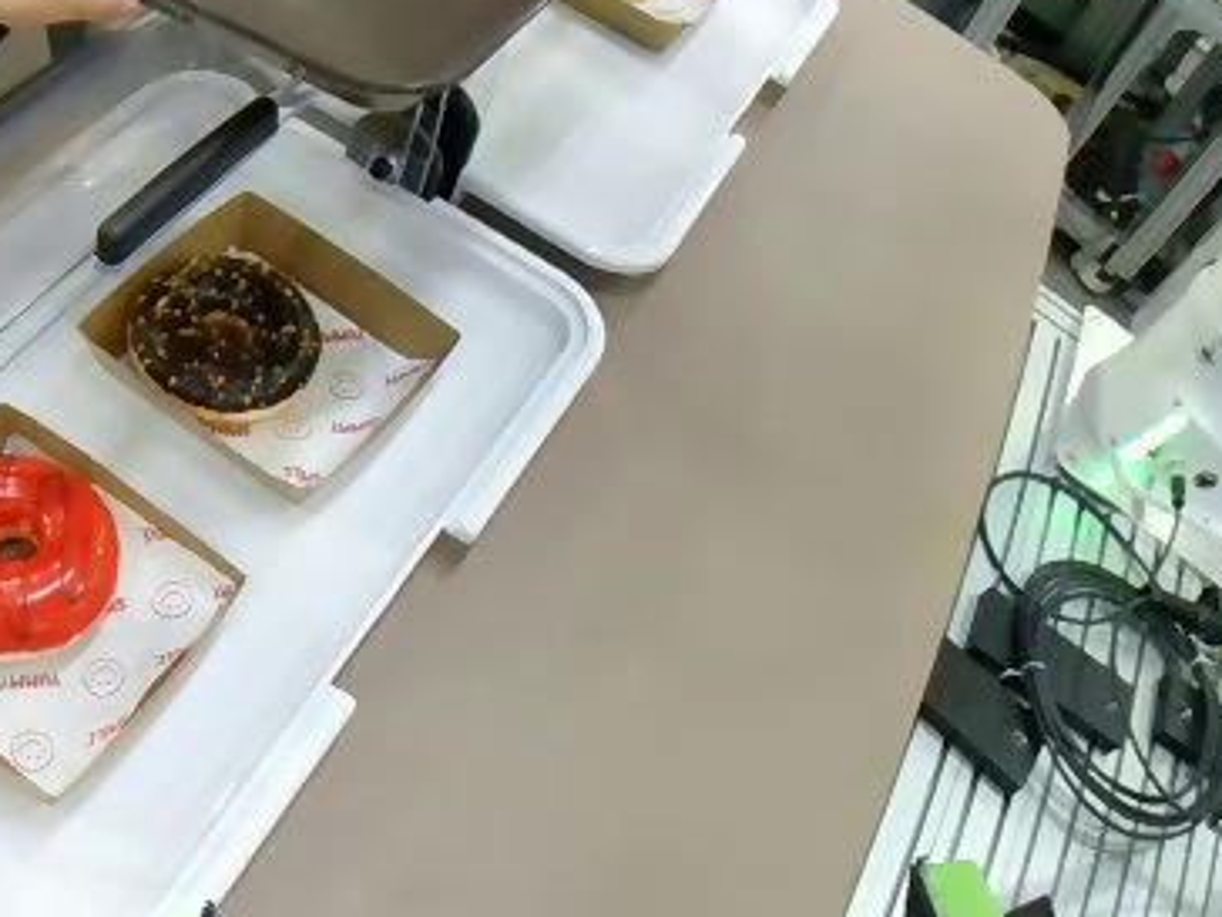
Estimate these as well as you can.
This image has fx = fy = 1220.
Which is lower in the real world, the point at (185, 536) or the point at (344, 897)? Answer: the point at (344, 897)
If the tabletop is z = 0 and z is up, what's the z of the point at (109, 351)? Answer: 2 centimetres
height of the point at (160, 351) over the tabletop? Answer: 3 centimetres
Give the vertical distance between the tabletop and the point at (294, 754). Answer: 3 centimetres
